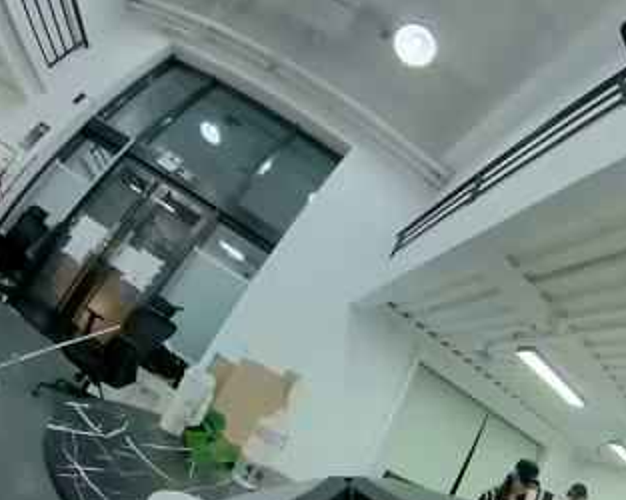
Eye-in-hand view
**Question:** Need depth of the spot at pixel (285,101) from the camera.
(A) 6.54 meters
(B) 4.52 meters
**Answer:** (B)

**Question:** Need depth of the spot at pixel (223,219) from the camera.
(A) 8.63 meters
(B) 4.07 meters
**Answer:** (B)

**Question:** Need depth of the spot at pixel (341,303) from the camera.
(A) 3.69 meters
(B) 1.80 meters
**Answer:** (A)

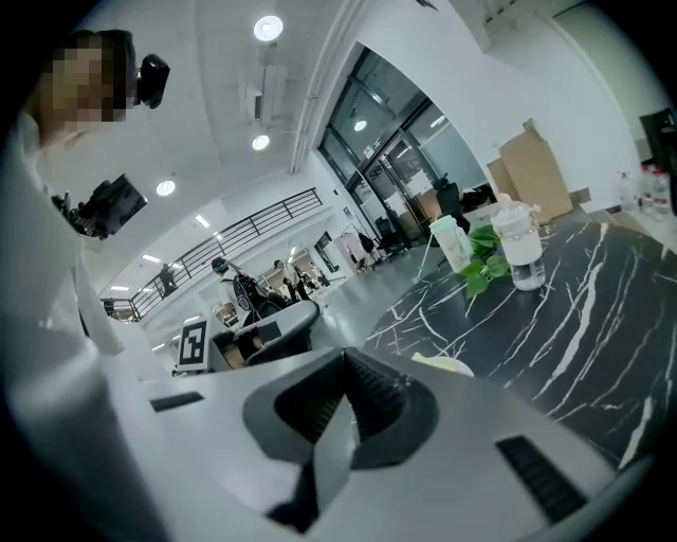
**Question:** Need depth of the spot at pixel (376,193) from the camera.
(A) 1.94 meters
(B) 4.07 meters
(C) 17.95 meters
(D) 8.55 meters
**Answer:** (B)

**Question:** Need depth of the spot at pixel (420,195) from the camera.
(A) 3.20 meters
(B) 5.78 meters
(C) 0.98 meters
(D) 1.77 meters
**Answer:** (A)

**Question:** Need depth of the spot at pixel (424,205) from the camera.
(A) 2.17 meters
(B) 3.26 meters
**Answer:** (B)

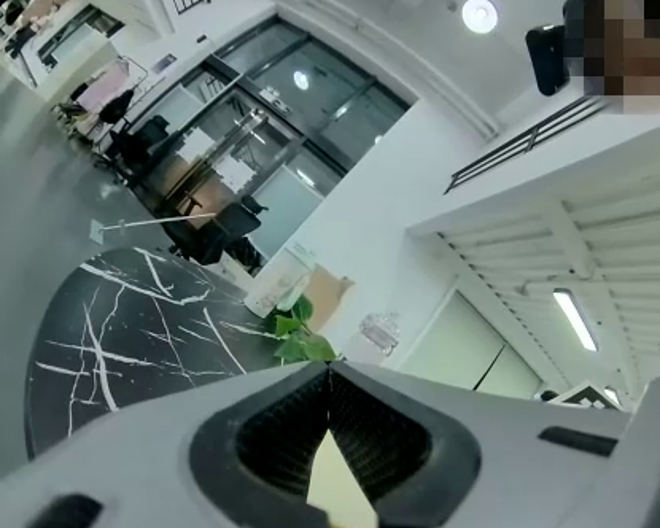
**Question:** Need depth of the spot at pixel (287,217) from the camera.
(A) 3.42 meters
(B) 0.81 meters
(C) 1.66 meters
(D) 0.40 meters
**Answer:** (A)

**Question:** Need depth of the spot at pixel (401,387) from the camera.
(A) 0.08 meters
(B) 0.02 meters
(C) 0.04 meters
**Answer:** (A)

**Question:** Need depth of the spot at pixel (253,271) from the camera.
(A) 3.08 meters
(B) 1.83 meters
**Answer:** (A)

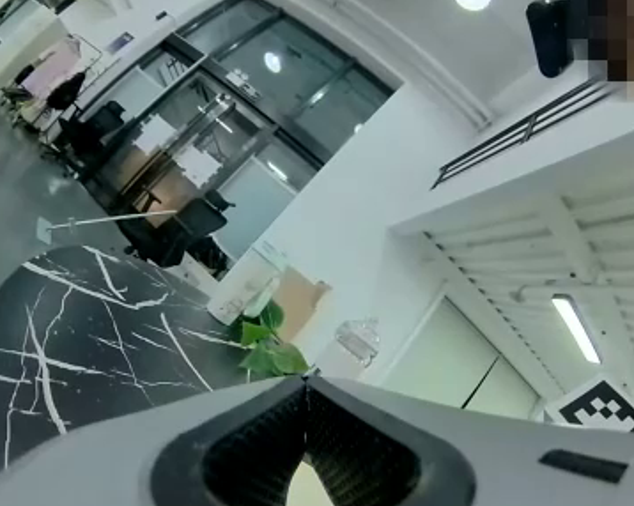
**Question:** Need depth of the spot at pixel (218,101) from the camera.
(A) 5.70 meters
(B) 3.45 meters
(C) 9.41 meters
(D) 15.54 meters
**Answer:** (B)

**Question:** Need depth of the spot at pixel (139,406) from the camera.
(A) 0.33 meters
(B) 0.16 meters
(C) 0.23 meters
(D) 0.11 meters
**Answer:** (B)

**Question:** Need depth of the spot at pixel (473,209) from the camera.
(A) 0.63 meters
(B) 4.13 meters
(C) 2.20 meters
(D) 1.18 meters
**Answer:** (C)

